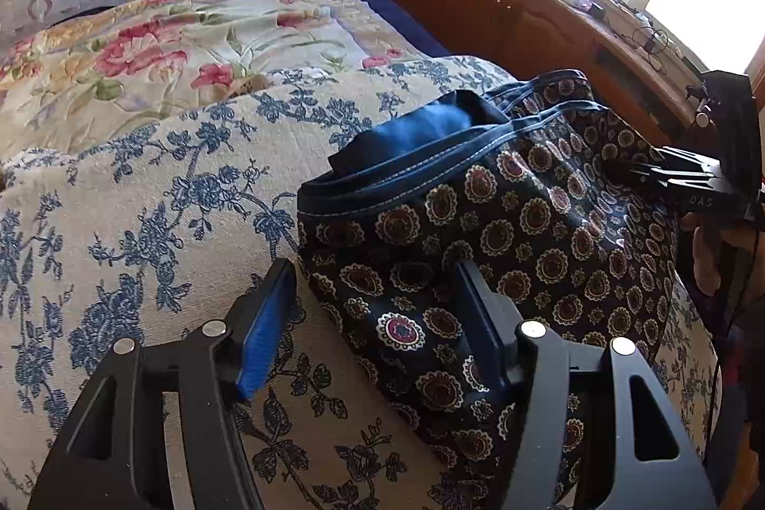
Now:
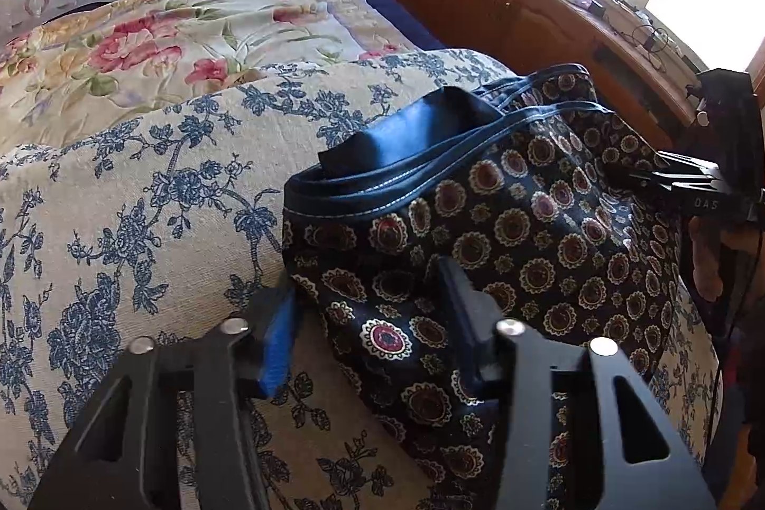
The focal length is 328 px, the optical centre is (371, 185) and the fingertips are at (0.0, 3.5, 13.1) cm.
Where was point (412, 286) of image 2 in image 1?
[430, 275]
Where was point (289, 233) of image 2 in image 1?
[303, 233]
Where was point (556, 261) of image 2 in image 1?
[570, 253]
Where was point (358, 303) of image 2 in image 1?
[374, 297]
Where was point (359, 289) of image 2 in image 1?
[377, 282]
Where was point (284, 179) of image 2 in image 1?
[299, 183]
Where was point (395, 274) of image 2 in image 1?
[408, 266]
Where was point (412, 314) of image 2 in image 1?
[426, 305]
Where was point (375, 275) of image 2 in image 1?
[391, 266]
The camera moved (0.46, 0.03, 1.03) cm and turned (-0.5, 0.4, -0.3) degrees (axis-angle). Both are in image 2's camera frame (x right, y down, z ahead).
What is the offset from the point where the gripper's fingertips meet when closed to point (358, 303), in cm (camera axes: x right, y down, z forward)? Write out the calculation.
Same point in image 1: (374, 297)
Lens distortion: small
Without the rotation = (374, 297) rotated by (0.5, -0.4, 0.3) degrees = (371, 294)
Parallax in x = 371 - 358 = 13 px
Pixels from centre = 371 - 371 = 0 px
Depth = (focal length × move right - pixels from centre × move ahead) / parallax = (328 × 0.46 - 0 × 1.03) / 13 = (150.88 - 0) / 13 = 150.88 / 13 = 11.6 cm
Right of the camera ≈ -0.5 cm
Down from the camera ≈ 4.4 cm
From the fingertips = (right, down, depth) - fingertips = (-0.5, 4.4, 11.6) - (0.0, 3.5, 13.1) = (-0.5, 0.9, -1.5) cm
Would closing now pinch that exact spot? yes
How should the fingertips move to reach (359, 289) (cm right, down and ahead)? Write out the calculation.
Same point in image 1: (377, 282)
Lens distortion: too large to triangulate
Estimated depth ≈ 11.7 cm
Right of the camera = (x - centre x) × depth / focal length = (359 - 371) × 11.7 / 328 = -0.4 cm
Down from the camera = (y - centre y) × depth / focal length = (289 - 185) × 11.7 / 328 = 3.7 cm
From the fingertips = (right, down, depth) - fingertips = (-0.4, 3.7, 11.7) - (0.0, 3.5, 13.1) = (-0.4, 0.2, -1.4) cm
Would closing now pinch that exact spot? yes
